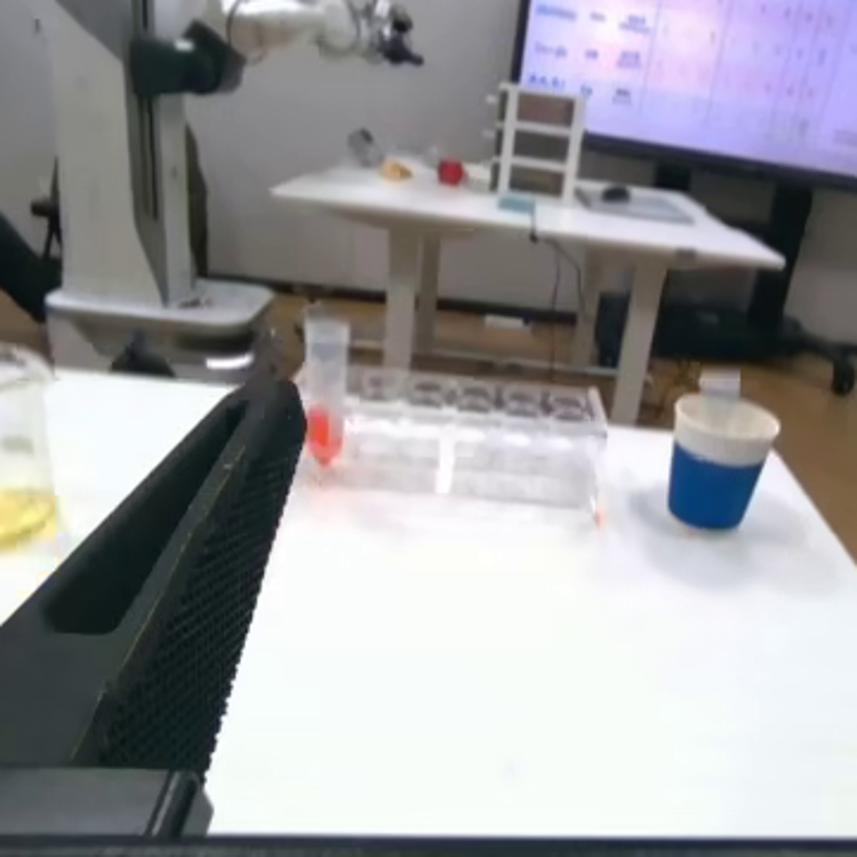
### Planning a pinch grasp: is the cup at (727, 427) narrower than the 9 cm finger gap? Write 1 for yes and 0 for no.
1

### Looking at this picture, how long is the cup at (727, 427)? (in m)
approximately 0.103 m

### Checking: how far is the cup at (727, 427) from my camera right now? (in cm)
approximately 59.5 cm

